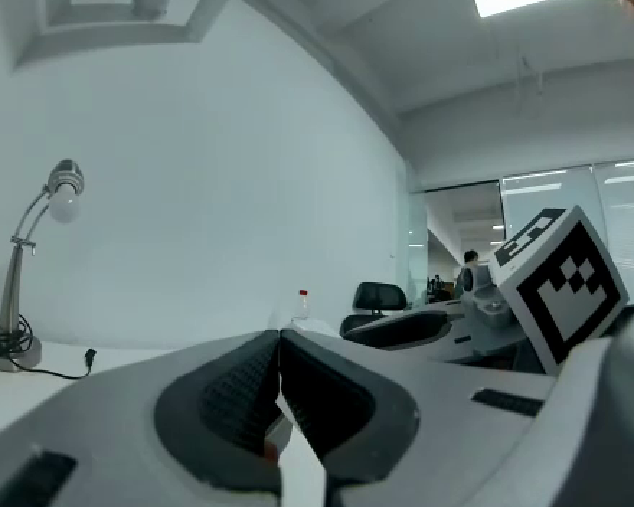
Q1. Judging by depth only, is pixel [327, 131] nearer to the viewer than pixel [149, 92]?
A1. no

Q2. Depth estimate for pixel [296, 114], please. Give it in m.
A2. 0.945

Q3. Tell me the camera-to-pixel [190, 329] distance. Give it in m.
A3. 0.603

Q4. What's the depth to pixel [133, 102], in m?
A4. 0.412

